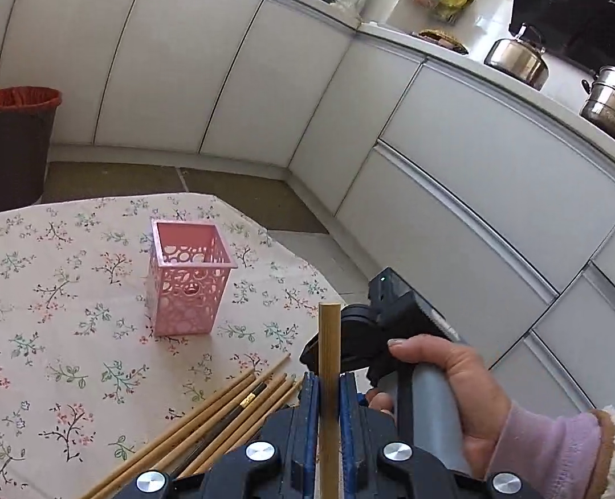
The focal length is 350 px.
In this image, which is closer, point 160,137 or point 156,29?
point 156,29

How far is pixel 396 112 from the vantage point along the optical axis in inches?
40.68

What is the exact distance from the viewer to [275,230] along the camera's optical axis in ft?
3.875

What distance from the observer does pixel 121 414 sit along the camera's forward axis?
253 mm

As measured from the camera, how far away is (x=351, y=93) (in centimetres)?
119.2

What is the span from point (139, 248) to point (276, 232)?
0.747m

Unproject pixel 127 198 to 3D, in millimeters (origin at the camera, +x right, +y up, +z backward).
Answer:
(-277, 87, -491)

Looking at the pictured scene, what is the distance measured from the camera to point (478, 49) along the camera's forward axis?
4.342ft

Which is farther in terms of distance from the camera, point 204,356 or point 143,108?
point 143,108

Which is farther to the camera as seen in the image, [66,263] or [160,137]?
[160,137]

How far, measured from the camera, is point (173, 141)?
116.1cm

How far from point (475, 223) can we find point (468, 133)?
0.247 meters

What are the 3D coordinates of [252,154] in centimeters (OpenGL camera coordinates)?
(-22.3, 38.5, -137.0)

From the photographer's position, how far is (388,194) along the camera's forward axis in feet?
3.467

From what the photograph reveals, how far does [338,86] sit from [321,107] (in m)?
0.115

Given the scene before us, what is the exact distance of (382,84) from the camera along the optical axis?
1079 millimetres

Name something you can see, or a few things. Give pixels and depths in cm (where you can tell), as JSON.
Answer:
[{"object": "single chopstick", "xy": [330, 381], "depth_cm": 11.2}, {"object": "pink perforated holder", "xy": [189, 284], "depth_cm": 32.0}, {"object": "red liner", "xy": [20, 99]}]

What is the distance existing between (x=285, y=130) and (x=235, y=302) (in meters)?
1.074
